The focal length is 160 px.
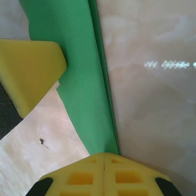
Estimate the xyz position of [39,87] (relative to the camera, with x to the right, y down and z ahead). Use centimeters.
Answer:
(-2.5, -0.4, 6.8)

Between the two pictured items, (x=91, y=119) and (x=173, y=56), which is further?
(x=91, y=119)

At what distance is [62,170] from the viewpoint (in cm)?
7.0

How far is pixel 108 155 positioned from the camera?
0.084m

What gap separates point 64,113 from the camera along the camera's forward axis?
10.9 centimetres

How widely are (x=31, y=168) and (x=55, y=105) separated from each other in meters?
0.086

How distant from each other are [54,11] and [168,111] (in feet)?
0.263

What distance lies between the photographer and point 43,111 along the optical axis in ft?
0.410

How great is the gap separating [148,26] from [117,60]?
2.0 cm

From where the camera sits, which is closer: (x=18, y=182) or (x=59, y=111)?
(x=59, y=111)

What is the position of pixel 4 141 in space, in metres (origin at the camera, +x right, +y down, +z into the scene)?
(-0.106, 0.049, 0.186)

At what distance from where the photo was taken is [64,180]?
2.49 inches

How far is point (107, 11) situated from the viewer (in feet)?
0.245

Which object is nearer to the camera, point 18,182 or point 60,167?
point 60,167

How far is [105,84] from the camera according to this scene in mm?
82

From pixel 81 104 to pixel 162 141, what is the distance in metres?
0.047

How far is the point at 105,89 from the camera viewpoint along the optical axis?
82 mm

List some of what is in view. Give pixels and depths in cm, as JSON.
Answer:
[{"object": "paper", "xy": [88, 102], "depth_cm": 8.9}]
